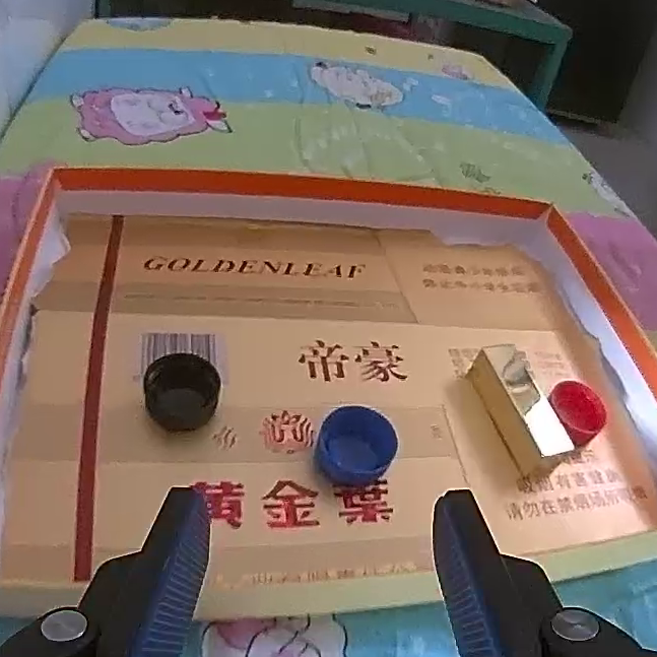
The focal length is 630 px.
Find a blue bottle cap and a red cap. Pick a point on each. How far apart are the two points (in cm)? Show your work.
Blue bottle cap: pixel (356, 442), depth ≈ 24.8 cm
Red cap: pixel (577, 405), depth ≈ 28.0 cm
Gap in the image plane ≈ 10.7 cm
Depth gap = 28.0 - 24.8 = 3.2 cm
Straight-line distance = sqrt(gap in the image plane^2 + depth gap^2) = sqrt(10.7^2 + 3.2^2) = 11.2 cm
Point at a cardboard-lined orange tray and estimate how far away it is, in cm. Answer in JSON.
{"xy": [323, 294], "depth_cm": 31.3}
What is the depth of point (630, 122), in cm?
219.6
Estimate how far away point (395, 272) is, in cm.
34.0
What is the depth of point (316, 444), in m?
0.247
